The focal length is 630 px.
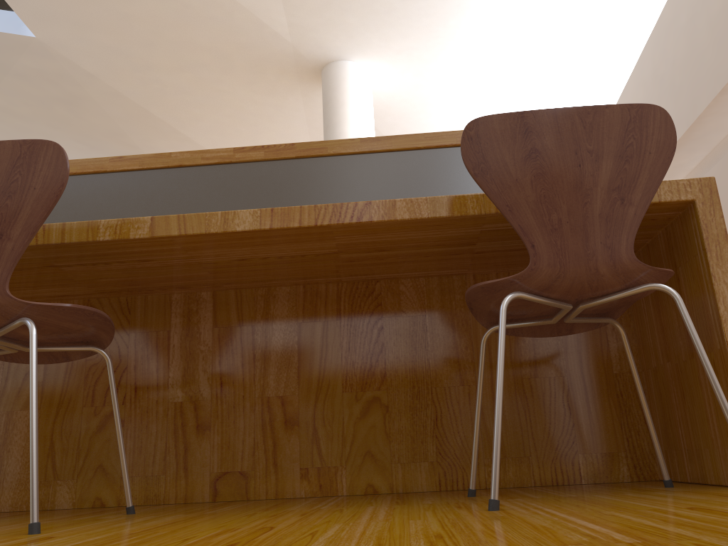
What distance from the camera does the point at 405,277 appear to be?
1726 millimetres

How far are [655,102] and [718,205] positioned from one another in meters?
2.22

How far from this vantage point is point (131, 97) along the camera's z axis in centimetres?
607

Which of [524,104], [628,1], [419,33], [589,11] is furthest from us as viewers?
[524,104]

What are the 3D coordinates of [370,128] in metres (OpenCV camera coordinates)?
(0.06, -1.18, 5.16)

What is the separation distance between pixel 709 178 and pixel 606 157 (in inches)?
12.5

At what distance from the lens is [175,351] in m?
1.72

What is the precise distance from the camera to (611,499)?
42.3 inches

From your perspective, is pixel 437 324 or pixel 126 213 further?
pixel 126 213

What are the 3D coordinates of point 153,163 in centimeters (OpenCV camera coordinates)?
(-65, -34, 193)

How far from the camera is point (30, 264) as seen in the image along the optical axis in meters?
1.47

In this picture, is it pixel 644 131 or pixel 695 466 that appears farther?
pixel 695 466

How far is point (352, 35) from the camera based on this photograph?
16.1 ft

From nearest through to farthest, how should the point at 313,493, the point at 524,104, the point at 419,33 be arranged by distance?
the point at 313,493 → the point at 419,33 → the point at 524,104

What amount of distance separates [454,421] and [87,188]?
1295 mm

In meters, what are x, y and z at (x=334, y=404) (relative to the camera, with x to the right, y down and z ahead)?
(-0.08, 0.34, 1.66)

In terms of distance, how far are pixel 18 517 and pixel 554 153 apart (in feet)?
4.51

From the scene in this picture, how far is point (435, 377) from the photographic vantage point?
166 centimetres

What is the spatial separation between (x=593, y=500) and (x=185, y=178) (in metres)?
1.43

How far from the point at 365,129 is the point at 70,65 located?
9.07 ft

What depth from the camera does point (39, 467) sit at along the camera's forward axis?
5.45 ft

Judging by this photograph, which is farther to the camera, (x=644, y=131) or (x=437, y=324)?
(x=437, y=324)

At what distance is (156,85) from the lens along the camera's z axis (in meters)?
5.84
